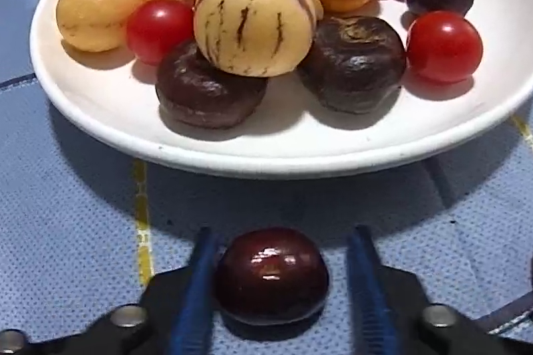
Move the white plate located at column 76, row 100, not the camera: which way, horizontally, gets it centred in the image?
right

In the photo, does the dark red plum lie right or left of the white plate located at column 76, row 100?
right

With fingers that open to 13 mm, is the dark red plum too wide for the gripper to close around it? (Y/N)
Y

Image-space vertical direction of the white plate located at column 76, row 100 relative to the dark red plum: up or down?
up

